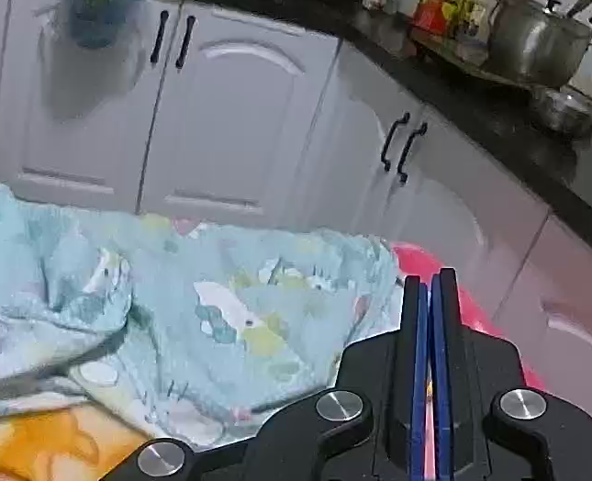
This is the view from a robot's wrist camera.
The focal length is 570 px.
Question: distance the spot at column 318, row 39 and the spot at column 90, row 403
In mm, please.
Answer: approx. 1122mm

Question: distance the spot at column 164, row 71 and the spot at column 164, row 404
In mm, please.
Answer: approx. 1027mm

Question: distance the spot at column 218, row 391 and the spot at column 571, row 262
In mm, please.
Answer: approx. 474mm

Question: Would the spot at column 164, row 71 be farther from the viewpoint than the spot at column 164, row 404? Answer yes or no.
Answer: yes

